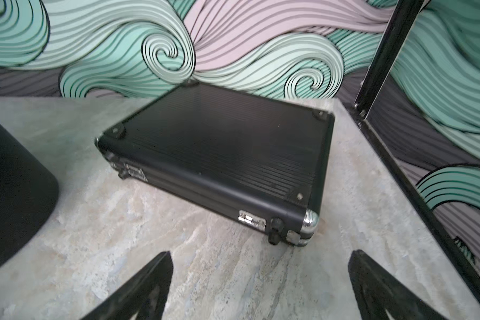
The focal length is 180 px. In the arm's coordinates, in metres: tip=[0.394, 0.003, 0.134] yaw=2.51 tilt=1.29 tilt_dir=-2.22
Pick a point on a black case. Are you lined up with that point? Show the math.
Black case: pixel (218, 149)
Where the gripper would land if lowered straight down: (250, 308)
Error right in the image ≈ -0.048 m
Error up in the image ≈ 0.144 m
Image right, in the arm's axes = (cos(yaw), sin(yaw)) = (cos(2.51), sin(2.51)) = (-0.807, 0.590)
Image up, in the arm's axes = (-sin(yaw), cos(yaw)) = (-0.590, -0.807)
Move = error right * image right + error up * image up = -0.048 * (-0.807, 0.590) + 0.144 * (-0.590, -0.807) = (-0.046, -0.145) m
Goal = tip + move = (0.394, 0.003) + (-0.046, -0.145) = (0.348, -0.142) m
Distance to move = sqrt((-0.046)^2 + (-0.145)^2) = 0.152 m
Lined up (within 0.02 m)? 0.152 >= 0.02, so no
